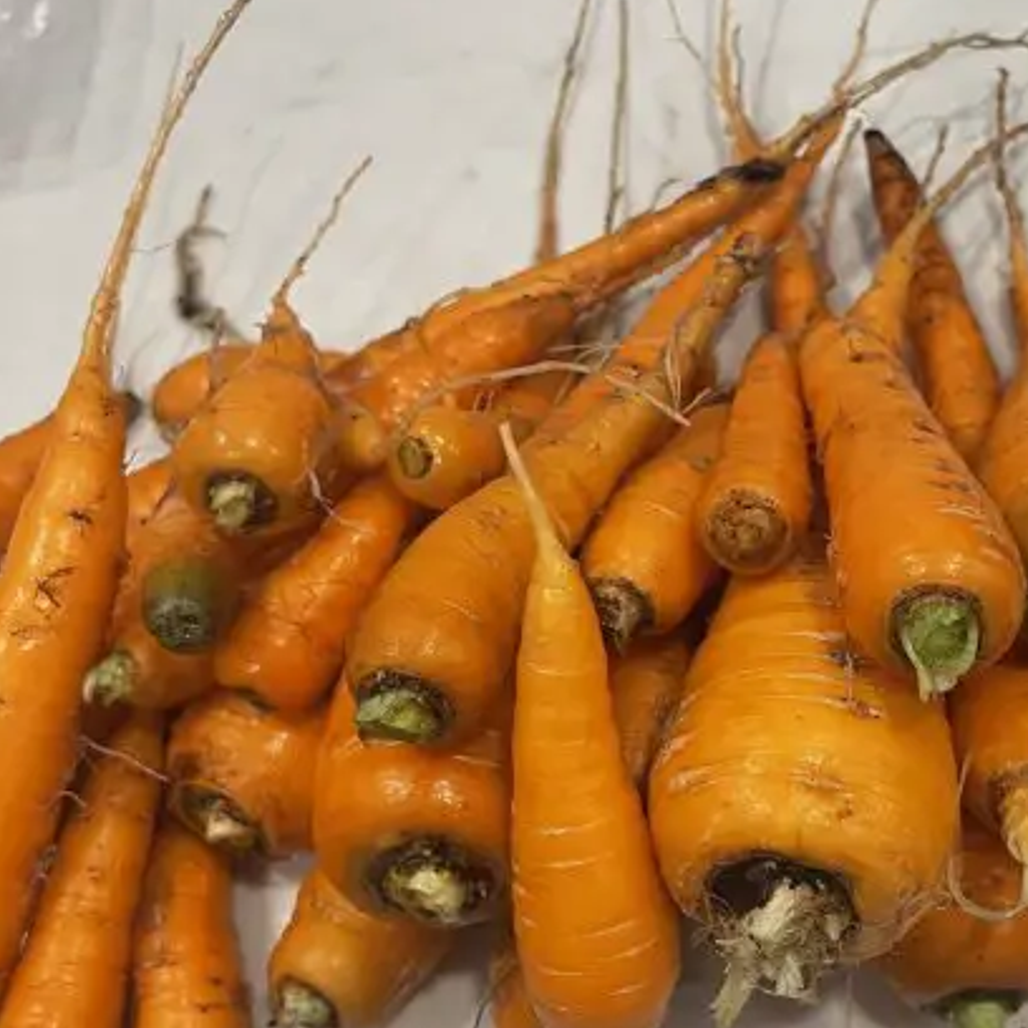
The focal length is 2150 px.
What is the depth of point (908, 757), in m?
0.40
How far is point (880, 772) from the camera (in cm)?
39.5
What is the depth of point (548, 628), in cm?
40.8
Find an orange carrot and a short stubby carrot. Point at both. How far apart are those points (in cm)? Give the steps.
Orange carrot: at (578, 822), depth ~ 40.9 cm
Short stubby carrot: at (799, 792), depth ~ 39.0 cm
Gap in the image plane ~ 4.2 cm
Depth gap = 40.9 - 39.0 = 1.9 cm
Total distance = sqrt(gap in the image plane**2 + depth gap**2) = sqrt(4.2**2 + 1.9**2) = 4.6 cm
